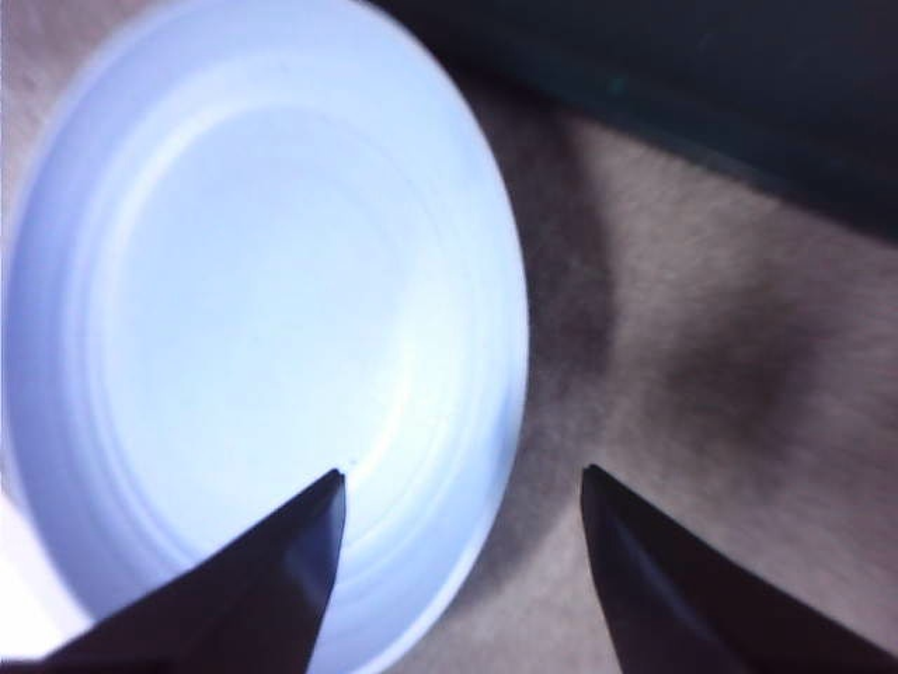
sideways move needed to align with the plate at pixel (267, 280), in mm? Left by 60 millimeters.
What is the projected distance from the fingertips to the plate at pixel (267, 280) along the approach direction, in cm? 8.3 centimeters.
